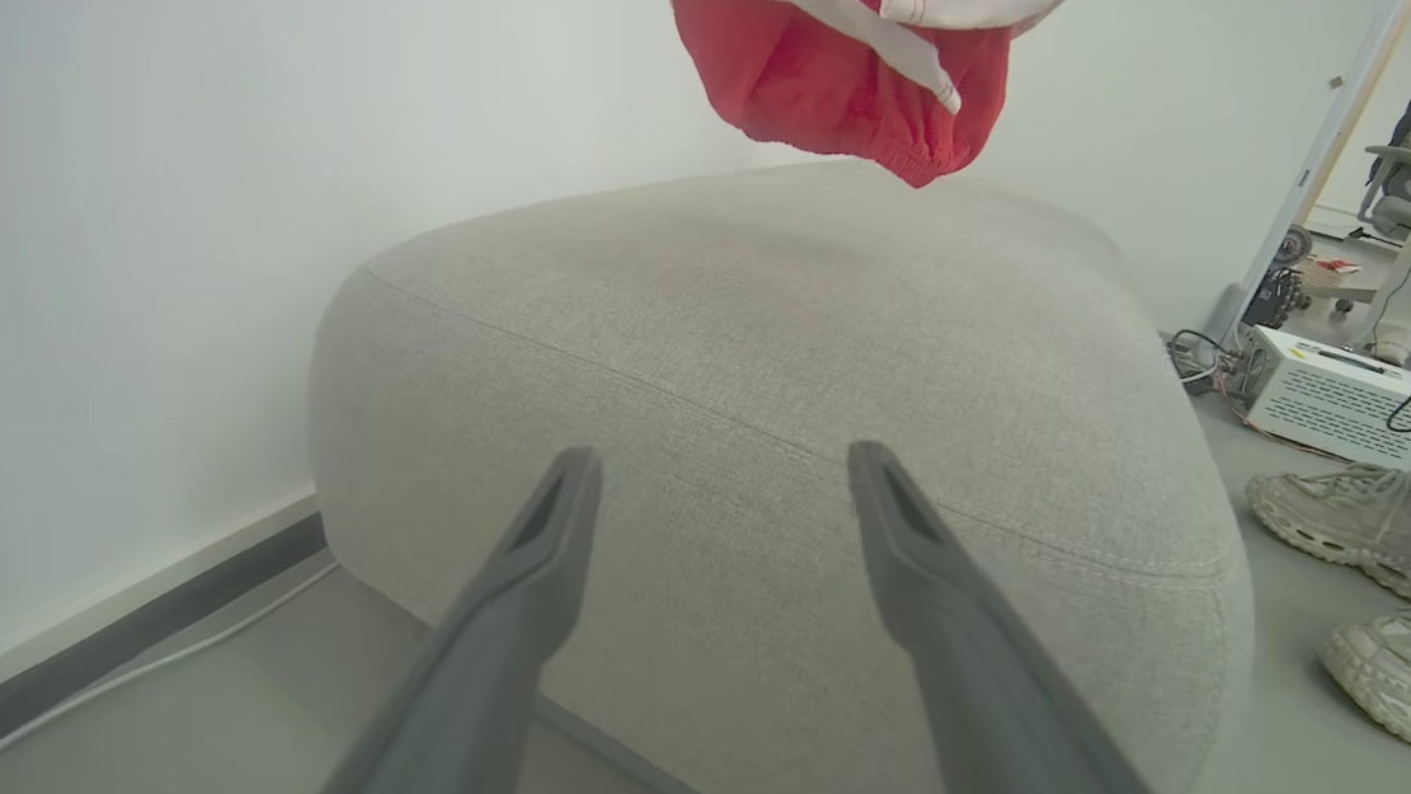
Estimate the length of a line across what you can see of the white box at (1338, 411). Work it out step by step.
Actual span ≈ 18.8 cm
Edge pixels: (1325, 453), (1357, 355)
Span in pixels = √((1357 − 1325)² + (453 − 355)²) = 103 px
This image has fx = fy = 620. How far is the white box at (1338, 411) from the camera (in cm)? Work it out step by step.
Distance from the camera = focal length × actual span / span in pixels = 620 × 18.8 / 103 = 113.2 cm
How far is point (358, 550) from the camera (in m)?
0.424
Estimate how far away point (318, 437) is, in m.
0.408
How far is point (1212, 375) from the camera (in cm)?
125.9
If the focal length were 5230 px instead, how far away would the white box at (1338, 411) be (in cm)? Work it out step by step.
Distance from the camera = focal length × actual span / span in pixels = 5230 × 18.8 / 103 = 954.6 cm
